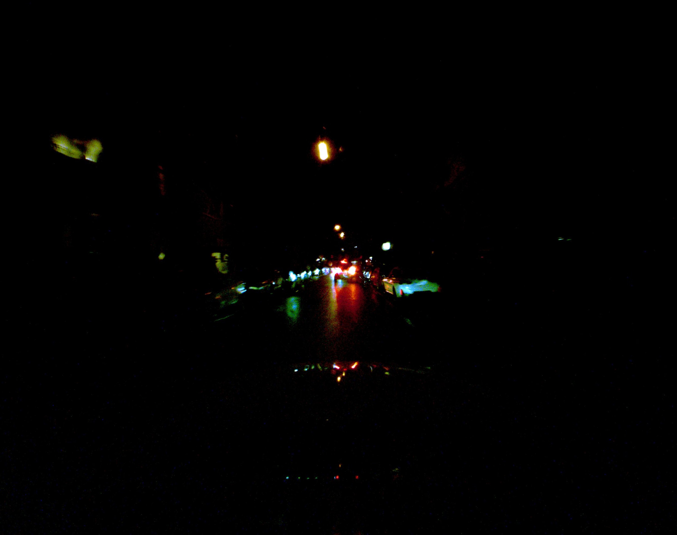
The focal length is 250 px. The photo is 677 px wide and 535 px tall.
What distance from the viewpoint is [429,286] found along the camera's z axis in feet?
32.9

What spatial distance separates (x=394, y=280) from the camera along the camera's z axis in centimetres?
1092

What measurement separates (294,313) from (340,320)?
224cm

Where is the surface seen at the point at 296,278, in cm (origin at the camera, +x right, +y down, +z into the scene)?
(-291, 77, 1571)

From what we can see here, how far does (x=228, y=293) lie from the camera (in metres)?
9.51

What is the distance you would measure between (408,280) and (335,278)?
13.4m

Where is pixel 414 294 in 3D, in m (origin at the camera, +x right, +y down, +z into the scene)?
(2.82, 1.09, 10.05)

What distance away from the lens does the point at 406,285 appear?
10082 millimetres

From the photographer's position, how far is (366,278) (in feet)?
67.8

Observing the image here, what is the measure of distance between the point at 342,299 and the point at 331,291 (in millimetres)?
3665

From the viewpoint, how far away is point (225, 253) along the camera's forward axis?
19308 millimetres

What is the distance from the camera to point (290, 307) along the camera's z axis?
1002 centimetres

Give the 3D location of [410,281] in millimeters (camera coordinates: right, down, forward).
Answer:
(2662, 618, 10087)

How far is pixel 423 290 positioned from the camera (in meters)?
9.98

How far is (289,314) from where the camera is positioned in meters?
8.61
